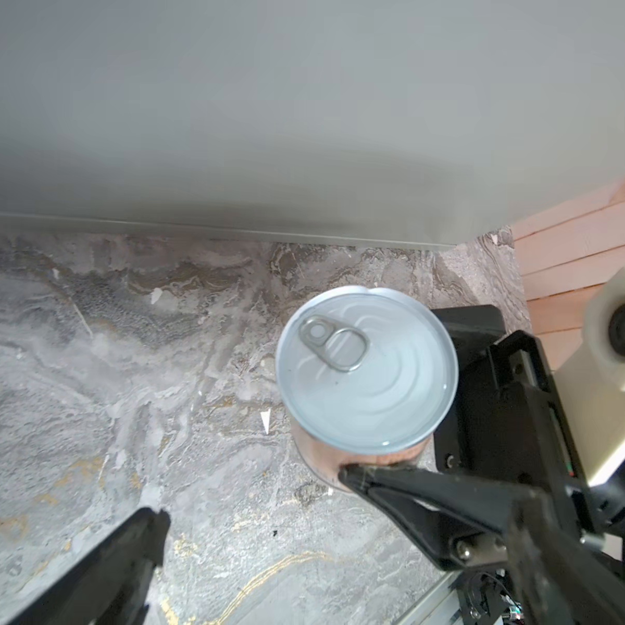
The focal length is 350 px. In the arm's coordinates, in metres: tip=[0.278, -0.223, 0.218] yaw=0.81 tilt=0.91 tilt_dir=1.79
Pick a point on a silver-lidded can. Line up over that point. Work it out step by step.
Silver-lidded can: at (366, 365)
Where the gripper would land: (163, 458)
Gap right in the picture ≈ 0.038 m
Gap up in the picture ≈ 0.046 m
Picture right, in the arm's axes = (cos(yaw), sin(yaw)) = (cos(0.81), sin(0.81)) = (0.689, 0.724)
Picture up, in the arm's axes = (-sin(yaw), cos(yaw)) = (-0.724, 0.689)
Move = gap right × picture right + gap up × picture up = 0.038 × (0.689, 0.724) + 0.046 × (-0.724, 0.689) = (-0.007, 0.059) m
Goal = tip + move = (0.278, -0.223) + (-0.007, 0.059) = (0.271, -0.164) m
Length of the move = √((-0.007)² + 0.059²) = 0.059 m
Lined up before moving (within 0.02 m)? 0.059 ≥ 0.02, so no
